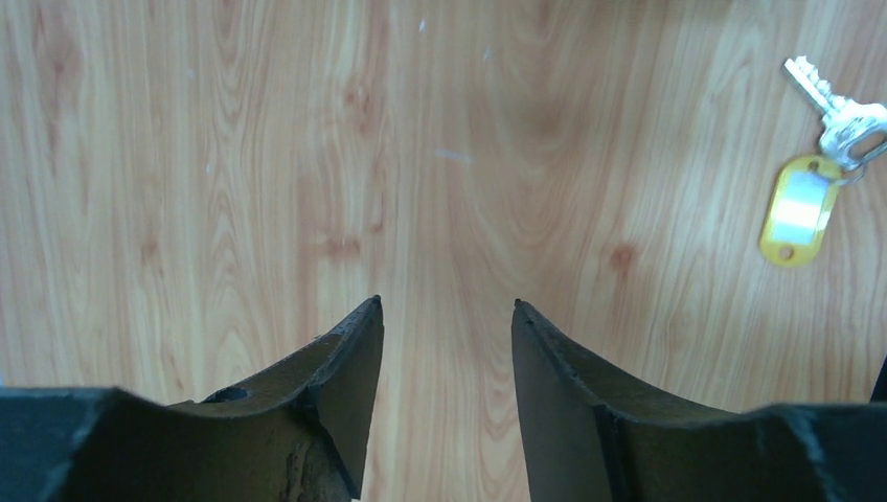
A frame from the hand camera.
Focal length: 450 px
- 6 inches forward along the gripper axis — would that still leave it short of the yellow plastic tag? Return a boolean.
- False
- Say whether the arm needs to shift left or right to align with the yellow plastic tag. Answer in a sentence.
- With the gripper as reference, the yellow plastic tag sits to the right.
